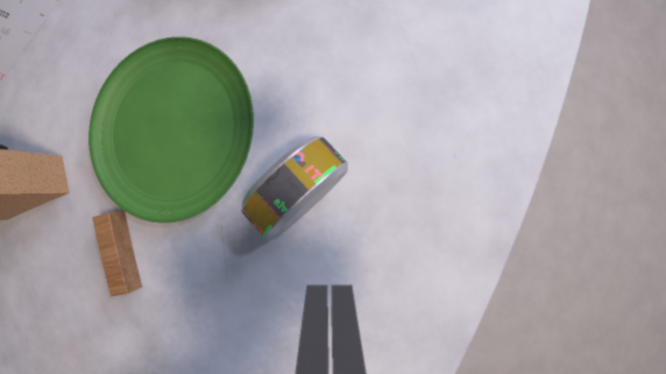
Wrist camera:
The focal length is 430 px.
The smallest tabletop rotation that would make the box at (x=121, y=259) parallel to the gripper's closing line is 78°.
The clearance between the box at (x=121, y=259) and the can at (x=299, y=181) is 13.3 centimeters.
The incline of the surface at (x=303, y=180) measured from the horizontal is 17°.
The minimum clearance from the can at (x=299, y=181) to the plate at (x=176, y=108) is 2.6 centimeters.
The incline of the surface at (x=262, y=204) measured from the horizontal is 28°.
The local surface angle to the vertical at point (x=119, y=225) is 0°.
